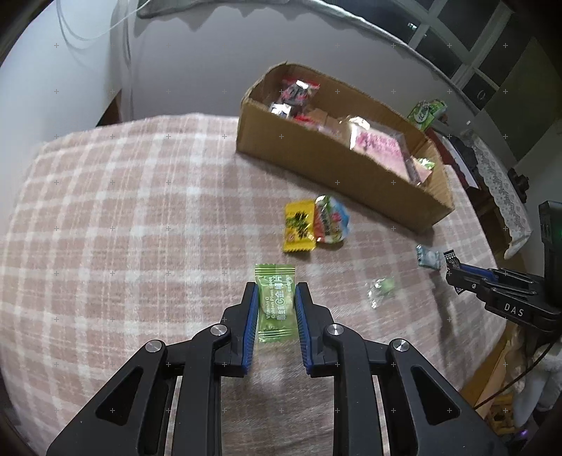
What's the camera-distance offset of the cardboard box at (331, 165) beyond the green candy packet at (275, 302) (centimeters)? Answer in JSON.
{"answer_cm": 7.5}
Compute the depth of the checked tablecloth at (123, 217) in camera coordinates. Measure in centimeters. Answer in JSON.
{"answer_cm": 15.2}
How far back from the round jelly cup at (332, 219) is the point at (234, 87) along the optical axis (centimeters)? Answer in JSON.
{"answer_cm": 37.3}
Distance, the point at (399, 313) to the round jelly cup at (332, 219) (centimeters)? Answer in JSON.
{"answer_cm": 11.8}
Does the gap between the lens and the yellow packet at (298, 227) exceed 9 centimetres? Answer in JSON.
{"answer": true}
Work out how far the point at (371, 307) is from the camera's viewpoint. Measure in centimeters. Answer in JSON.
{"answer_cm": 17.5}
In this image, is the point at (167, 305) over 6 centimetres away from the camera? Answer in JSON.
{"answer": true}
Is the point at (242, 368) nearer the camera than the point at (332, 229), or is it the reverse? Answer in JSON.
{"answer": "point at (242, 368)"}
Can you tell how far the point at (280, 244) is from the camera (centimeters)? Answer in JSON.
{"answer_cm": 18.2}
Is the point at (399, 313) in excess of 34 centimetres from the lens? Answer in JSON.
{"answer": false}
